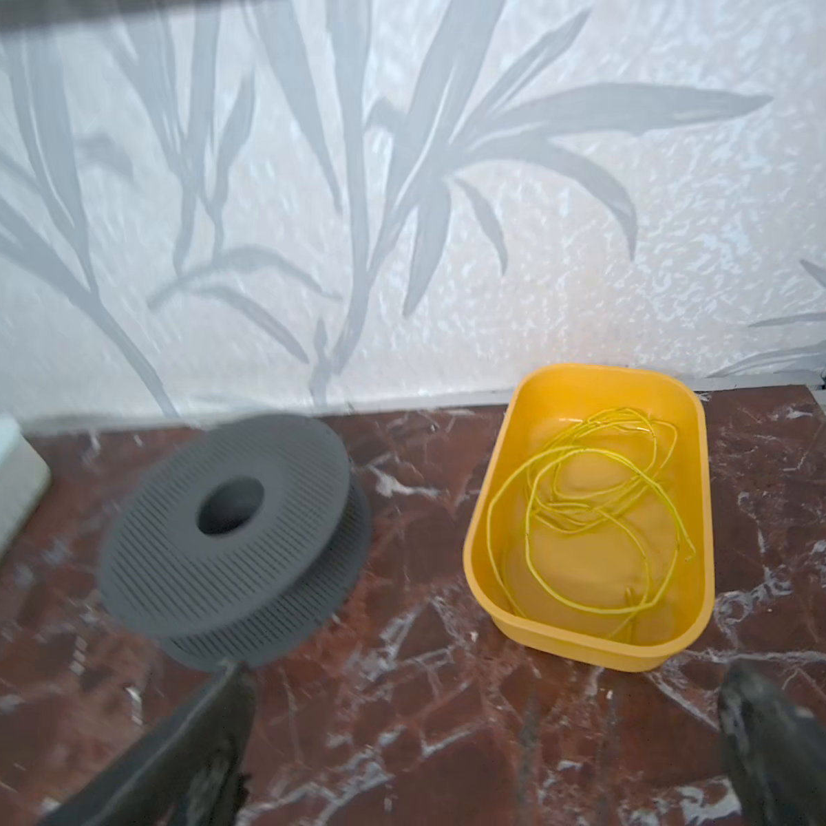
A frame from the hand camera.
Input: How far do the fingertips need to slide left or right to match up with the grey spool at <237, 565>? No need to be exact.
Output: 18 centimetres left
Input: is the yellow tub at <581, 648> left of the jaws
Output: no
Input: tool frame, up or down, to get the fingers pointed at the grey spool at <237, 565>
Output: down
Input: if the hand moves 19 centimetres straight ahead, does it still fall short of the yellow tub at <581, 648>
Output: no
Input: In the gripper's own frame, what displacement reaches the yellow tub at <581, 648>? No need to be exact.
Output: 7 centimetres right / 17 centimetres down / 14 centimetres forward
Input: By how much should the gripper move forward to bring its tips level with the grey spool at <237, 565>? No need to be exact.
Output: ~20 centimetres
